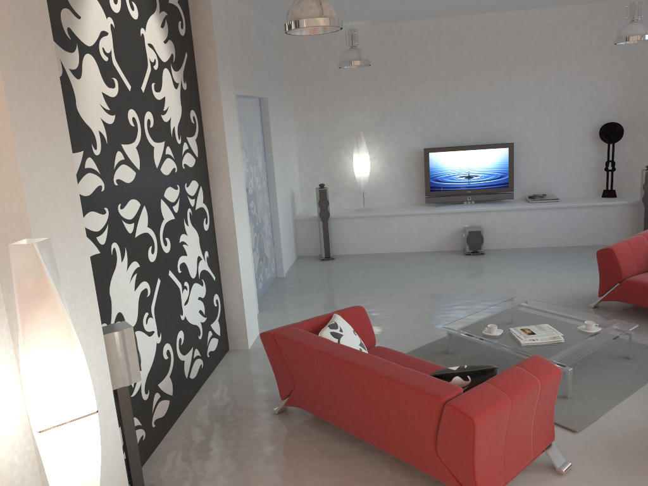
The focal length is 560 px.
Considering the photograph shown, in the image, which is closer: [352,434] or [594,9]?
[352,434]

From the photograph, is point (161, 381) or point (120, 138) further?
point (161, 381)

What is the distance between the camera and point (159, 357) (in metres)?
4.02

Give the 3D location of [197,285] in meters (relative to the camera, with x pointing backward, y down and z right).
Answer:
(-4.77, 0.36, -1.08)

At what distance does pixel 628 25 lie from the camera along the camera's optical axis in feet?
19.5

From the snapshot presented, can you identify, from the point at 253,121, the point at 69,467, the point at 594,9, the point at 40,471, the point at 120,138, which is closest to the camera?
the point at 69,467

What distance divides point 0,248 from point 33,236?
169 millimetres

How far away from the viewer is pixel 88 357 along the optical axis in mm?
2803

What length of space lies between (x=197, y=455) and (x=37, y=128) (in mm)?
2377

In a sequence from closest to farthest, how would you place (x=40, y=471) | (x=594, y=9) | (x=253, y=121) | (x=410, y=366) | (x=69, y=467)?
(x=69, y=467) → (x=40, y=471) → (x=410, y=366) → (x=253, y=121) → (x=594, y=9)

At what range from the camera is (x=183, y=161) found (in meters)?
4.58

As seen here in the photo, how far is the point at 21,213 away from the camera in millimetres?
2402

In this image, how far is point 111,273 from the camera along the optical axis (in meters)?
3.42

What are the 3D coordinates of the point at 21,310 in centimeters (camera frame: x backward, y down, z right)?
(-213, 26, -115)

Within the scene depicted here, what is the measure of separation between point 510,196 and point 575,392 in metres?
5.01

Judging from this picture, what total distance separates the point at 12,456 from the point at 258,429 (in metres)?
1.83

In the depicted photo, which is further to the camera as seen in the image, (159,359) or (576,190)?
(576,190)

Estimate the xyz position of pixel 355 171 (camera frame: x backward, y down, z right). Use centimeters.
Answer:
(-893, -114, 51)

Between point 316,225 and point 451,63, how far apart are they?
10.7 feet

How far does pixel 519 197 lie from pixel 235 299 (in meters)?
5.51

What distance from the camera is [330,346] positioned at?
358cm

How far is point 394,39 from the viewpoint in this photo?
343 inches

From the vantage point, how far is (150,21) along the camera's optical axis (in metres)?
4.10
